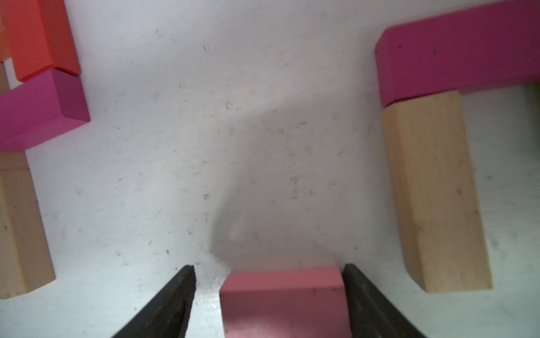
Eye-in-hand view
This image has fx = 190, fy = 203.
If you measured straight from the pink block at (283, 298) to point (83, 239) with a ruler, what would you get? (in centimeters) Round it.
14 cm

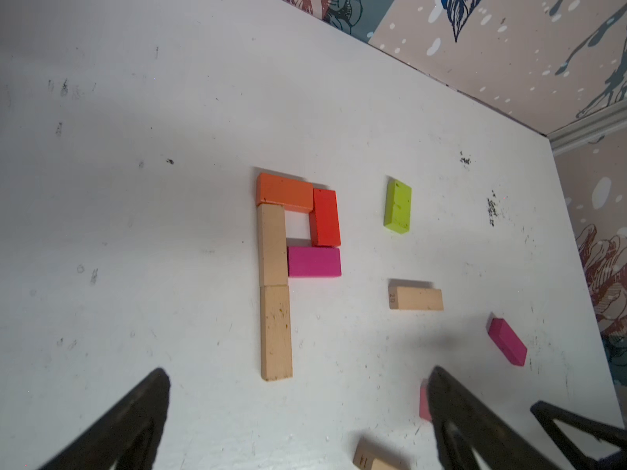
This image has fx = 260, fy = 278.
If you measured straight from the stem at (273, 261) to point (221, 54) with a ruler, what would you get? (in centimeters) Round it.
23 cm

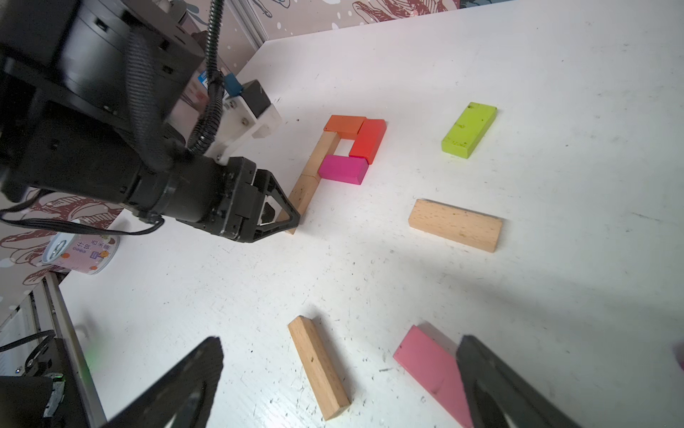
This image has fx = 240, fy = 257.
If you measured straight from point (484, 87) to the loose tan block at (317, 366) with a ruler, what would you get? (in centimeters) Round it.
34 cm

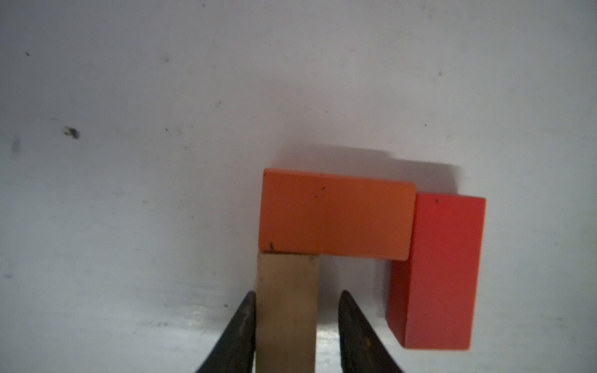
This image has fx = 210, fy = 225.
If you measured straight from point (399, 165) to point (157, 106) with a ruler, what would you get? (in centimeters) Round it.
11 cm

